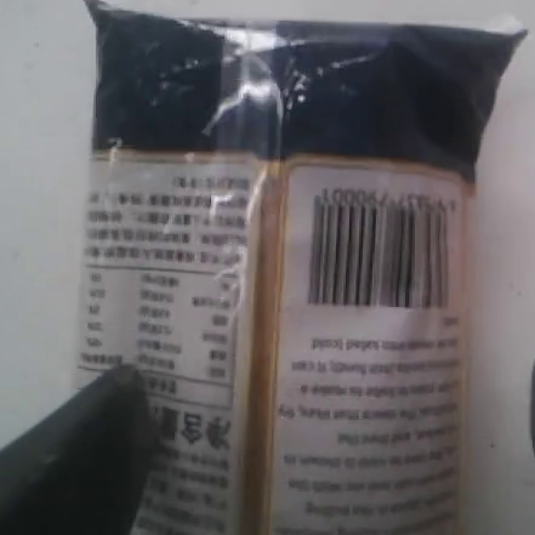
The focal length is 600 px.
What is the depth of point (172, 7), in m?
0.155
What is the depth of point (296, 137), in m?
0.116
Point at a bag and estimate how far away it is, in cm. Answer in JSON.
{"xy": [283, 169], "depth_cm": 11.6}
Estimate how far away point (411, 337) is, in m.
0.124
